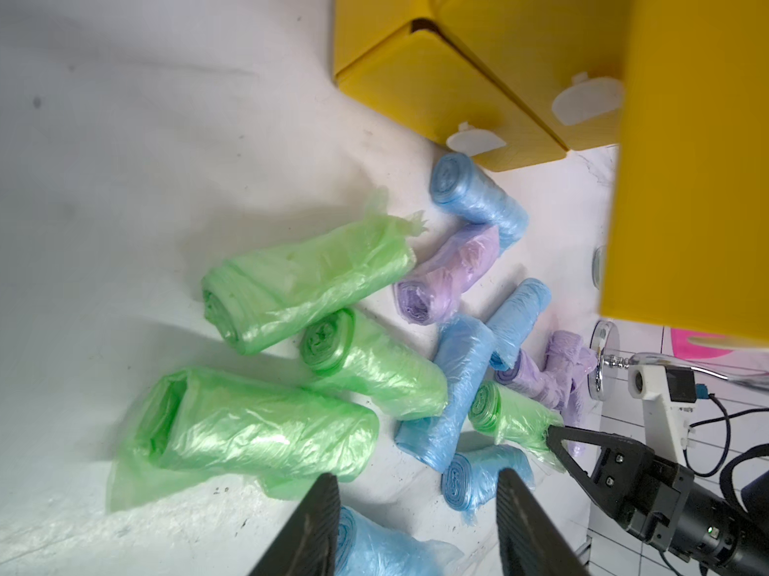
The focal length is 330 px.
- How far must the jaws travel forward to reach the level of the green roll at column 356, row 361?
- around 8 cm
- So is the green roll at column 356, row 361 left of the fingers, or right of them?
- left
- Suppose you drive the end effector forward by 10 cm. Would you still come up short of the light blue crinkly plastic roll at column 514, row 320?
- yes
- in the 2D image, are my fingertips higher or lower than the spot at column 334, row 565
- higher
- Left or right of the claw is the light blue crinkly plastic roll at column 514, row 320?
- right
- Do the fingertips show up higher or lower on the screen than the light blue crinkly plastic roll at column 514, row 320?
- lower
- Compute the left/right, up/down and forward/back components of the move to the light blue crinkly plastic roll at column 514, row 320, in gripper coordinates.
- 10 cm right, then 8 cm down, then 22 cm forward
